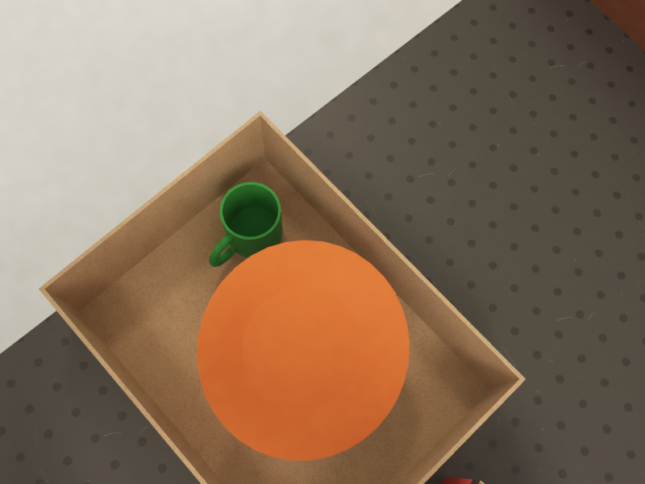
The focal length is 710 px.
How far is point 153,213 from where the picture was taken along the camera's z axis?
777mm

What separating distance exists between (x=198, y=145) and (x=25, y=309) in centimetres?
50.9

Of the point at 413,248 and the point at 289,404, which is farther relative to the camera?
the point at 413,248

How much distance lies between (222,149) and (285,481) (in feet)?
1.23

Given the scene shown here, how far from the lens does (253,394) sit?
708 millimetres

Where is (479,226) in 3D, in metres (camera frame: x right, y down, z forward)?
(0.195, -0.020, 0.883)

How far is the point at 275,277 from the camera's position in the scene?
71.6 centimetres

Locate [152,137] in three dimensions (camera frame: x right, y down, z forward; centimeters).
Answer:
(-38.4, -23.6, 160.6)

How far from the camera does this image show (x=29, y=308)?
58.43 inches

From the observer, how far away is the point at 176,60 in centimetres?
166.5

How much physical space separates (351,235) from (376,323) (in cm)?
13.2

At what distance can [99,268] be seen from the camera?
0.78 m

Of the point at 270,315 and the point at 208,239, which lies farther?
the point at 208,239

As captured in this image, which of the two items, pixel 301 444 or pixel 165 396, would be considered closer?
pixel 301 444

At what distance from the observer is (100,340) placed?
80.7 centimetres

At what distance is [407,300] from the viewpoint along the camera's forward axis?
2.734ft

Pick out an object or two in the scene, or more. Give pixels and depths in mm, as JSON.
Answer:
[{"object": "mug", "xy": [248, 220], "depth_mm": 869}, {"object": "plate", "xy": [303, 350], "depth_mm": 726}]

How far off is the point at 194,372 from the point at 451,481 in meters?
0.31
